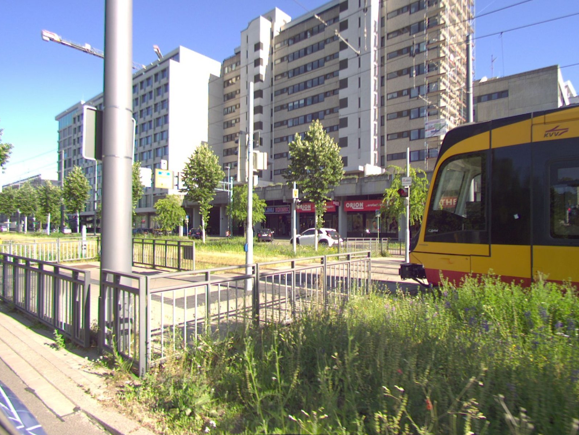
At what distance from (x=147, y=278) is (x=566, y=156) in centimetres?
991

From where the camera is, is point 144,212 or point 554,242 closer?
point 554,242

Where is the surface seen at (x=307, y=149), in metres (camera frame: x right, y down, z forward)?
(0.93, -3.47, 18.93)

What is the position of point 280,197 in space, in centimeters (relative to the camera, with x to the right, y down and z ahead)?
(-115, -245, 4517)

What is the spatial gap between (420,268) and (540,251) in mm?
1948

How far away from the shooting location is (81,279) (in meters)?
10.2

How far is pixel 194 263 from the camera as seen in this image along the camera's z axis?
402 inches

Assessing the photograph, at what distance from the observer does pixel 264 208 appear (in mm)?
42255

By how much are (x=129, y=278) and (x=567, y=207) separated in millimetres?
10049

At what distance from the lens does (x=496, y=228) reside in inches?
244

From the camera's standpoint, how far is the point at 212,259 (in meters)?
16.1

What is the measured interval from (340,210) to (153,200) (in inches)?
1434

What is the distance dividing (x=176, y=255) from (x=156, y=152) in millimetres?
55459

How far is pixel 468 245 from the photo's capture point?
6156 millimetres

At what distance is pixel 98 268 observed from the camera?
12898 millimetres

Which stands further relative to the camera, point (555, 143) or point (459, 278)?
point (459, 278)

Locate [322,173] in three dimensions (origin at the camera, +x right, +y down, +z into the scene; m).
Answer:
(1.82, -2.40, 20.08)

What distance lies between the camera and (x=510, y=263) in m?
5.81

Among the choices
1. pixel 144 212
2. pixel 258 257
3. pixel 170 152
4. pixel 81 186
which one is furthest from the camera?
pixel 144 212

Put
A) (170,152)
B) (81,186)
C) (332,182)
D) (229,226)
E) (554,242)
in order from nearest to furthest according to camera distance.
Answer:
(554,242) < (332,182) < (81,186) < (229,226) < (170,152)

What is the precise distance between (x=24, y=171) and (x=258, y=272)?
38798 millimetres

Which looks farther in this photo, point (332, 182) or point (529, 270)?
point (332, 182)

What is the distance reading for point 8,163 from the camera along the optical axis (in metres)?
17.1
